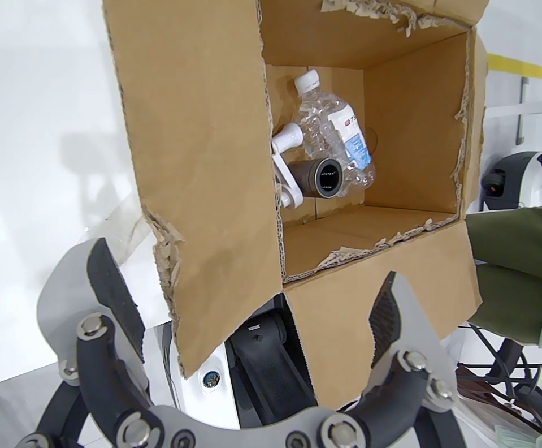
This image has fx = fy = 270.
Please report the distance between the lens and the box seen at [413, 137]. Its depth is about 41.0 cm.
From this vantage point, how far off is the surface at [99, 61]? Roughly 26.9 cm from the viewpoint.
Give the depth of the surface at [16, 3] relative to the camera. Somewhere near 22.3 cm.
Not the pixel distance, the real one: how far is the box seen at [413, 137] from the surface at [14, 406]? Looks like 131.9 cm.
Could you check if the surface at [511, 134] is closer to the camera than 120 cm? No.
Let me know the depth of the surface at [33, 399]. 74.4 cm or so.
